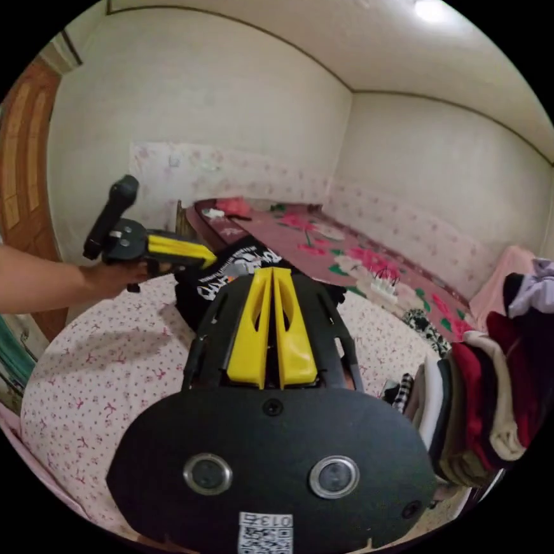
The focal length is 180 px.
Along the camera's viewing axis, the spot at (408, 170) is 179cm out.
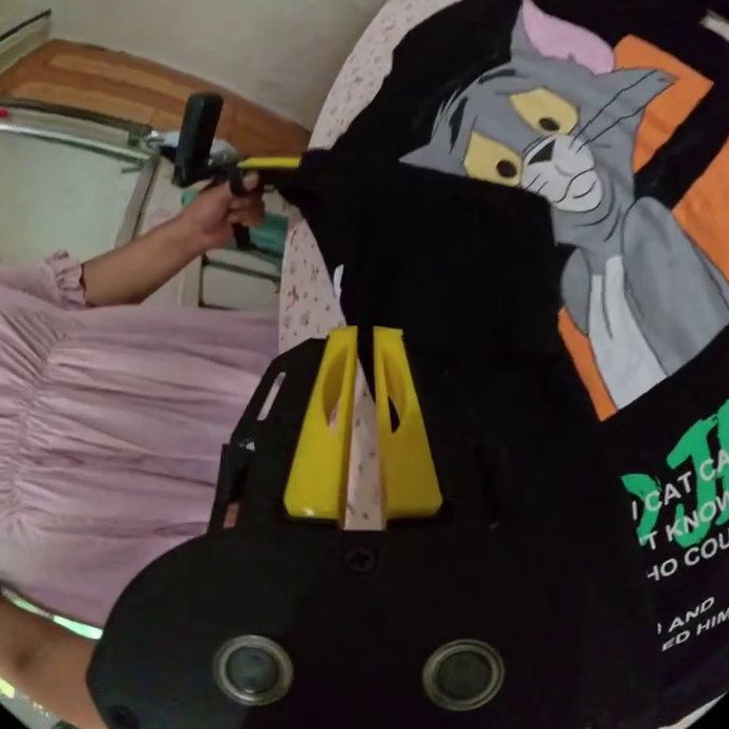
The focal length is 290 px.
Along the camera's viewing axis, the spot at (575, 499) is 13cm out.
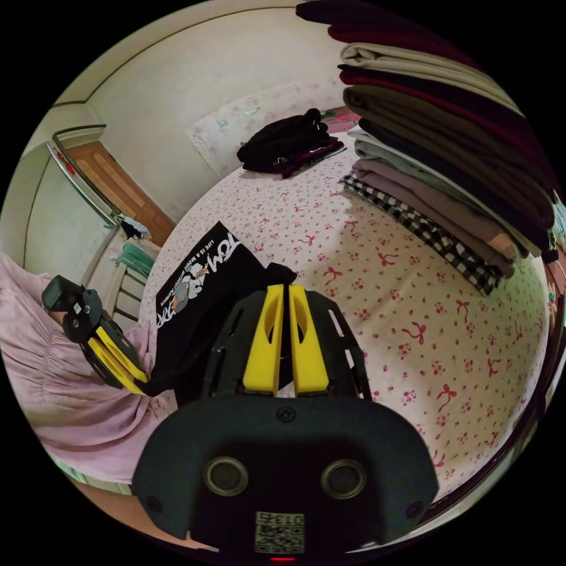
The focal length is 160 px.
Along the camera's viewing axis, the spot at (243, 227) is 43cm out.
